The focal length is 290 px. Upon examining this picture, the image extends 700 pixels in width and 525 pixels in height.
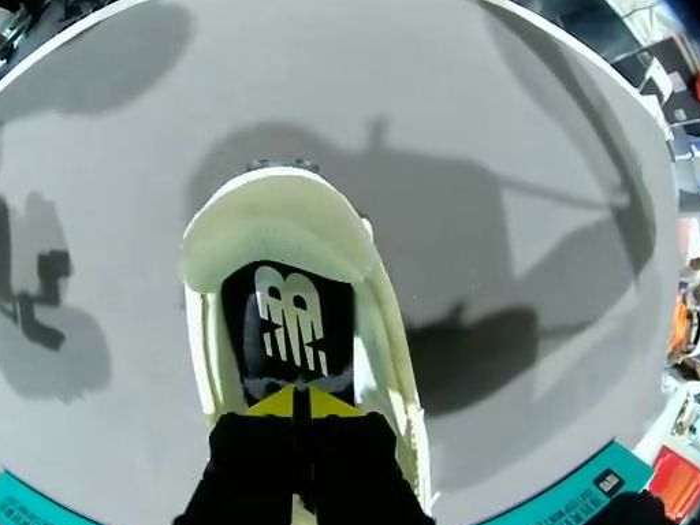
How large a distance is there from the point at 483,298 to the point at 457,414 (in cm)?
9.6

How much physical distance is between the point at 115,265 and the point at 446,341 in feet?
0.79

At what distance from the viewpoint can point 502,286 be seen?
7.87 inches

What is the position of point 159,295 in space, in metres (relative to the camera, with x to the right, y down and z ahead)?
(-0.125, 0.021, 0.160)

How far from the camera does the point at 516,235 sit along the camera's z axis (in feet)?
0.66

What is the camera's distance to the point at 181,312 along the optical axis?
0.535ft

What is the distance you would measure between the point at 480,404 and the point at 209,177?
0.27 m

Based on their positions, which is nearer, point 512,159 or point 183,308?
point 183,308

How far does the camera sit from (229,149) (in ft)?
0.54

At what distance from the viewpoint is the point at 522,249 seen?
202 mm

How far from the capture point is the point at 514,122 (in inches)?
7.80

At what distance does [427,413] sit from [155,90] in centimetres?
32.2

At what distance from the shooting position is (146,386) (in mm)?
159

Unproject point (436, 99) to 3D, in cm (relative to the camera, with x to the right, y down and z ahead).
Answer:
(6.8, -12.2, 18.6)

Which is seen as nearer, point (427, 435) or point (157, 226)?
point (157, 226)

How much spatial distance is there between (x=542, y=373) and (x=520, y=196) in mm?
162

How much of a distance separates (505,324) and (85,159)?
0.36 m

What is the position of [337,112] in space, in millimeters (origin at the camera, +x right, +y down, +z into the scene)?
(-6, -100, 174)

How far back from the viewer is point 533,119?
0.663 feet

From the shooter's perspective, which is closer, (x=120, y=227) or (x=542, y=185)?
(x=120, y=227)

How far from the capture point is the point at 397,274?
0.18 meters
